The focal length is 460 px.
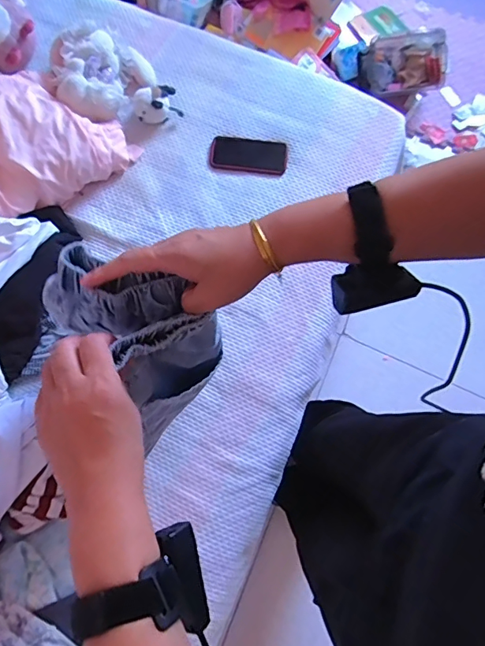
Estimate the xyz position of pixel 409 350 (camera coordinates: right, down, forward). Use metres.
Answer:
(0.510, 0.081, 1.480)

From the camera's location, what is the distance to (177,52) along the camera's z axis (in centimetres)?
111.6

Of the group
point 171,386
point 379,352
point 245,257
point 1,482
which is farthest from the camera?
point 379,352

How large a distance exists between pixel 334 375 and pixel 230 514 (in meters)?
0.691

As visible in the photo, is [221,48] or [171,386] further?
[221,48]

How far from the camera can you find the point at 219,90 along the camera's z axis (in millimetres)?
1100

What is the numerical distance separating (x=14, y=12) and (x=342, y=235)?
1092mm

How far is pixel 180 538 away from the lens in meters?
0.370

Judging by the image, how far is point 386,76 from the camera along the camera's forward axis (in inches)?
64.80

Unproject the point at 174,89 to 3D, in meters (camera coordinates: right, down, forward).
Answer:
(-0.163, -0.560, 1.051)

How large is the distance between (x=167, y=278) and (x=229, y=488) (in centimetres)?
59.9

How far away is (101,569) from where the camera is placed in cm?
30.7

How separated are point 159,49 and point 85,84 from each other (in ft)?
0.849

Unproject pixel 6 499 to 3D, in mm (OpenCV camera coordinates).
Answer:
(-397, 295, 768)

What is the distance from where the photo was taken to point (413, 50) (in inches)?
64.78

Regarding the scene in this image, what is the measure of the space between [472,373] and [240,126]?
1046 millimetres

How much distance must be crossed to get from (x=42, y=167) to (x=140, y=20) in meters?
0.572

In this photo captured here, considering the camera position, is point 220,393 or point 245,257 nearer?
point 245,257

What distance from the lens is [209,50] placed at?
3.694ft

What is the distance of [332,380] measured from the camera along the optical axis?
1.473 m

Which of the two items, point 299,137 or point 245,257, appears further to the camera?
point 299,137

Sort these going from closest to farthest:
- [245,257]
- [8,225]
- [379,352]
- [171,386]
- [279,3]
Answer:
1. [245,257]
2. [171,386]
3. [8,225]
4. [379,352]
5. [279,3]

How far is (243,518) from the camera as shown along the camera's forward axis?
2.928ft
